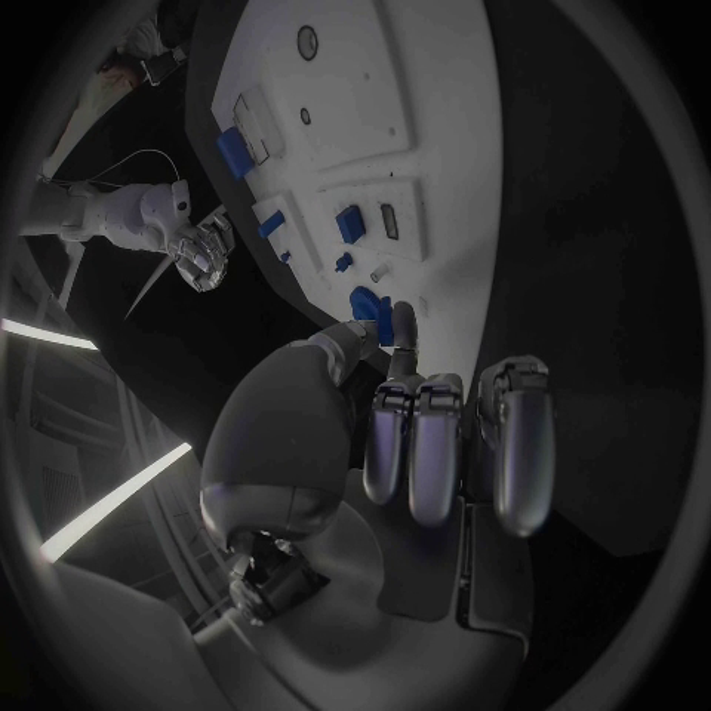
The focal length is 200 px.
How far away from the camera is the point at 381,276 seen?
7.48 inches

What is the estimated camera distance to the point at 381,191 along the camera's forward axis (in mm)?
125

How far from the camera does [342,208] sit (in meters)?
0.165

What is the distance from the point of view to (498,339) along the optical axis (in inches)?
5.94

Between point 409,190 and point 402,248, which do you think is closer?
point 409,190

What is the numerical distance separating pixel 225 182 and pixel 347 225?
1.505ft

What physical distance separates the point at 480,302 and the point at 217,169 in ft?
2.001

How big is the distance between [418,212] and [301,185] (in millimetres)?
151

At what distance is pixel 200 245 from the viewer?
243 mm

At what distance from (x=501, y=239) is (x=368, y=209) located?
0.101 m

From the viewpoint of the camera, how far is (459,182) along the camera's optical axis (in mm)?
92

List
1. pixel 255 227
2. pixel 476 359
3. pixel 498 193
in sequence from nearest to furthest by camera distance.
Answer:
pixel 498 193 < pixel 476 359 < pixel 255 227

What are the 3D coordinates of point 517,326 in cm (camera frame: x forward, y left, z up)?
(12.7, -12.4, 1.9)

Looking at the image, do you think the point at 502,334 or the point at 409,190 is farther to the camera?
the point at 502,334

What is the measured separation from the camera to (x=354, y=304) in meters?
0.260

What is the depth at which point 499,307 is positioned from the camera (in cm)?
13.1

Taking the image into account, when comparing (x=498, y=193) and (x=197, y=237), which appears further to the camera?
(x=197, y=237)

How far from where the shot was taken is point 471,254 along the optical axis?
0.382ft

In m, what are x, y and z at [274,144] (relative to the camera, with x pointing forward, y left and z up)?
(0.155, 0.088, 0.178)

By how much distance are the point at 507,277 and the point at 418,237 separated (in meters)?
0.067

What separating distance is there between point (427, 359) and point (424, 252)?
0.128 metres

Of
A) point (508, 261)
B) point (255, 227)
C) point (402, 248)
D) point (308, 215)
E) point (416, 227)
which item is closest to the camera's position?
point (508, 261)

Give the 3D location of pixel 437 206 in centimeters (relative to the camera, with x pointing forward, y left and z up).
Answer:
(11.3, -5.2, 7.9)
